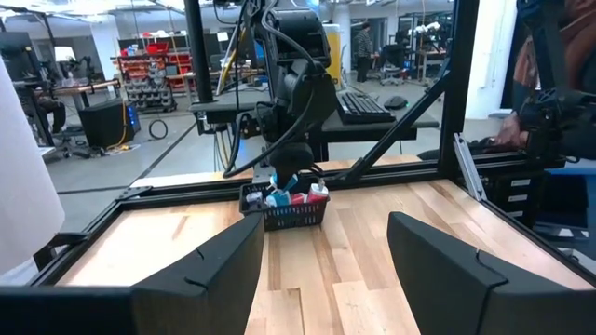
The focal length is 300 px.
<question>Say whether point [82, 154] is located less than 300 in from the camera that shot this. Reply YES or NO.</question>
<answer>YES.</answer>
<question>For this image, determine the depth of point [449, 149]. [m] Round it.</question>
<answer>0.65</answer>
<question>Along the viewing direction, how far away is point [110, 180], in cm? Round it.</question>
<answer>311</answer>
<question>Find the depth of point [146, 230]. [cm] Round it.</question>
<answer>56</answer>
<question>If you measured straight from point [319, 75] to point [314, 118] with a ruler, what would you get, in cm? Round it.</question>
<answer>5</answer>
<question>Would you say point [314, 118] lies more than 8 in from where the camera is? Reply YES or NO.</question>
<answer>YES.</answer>
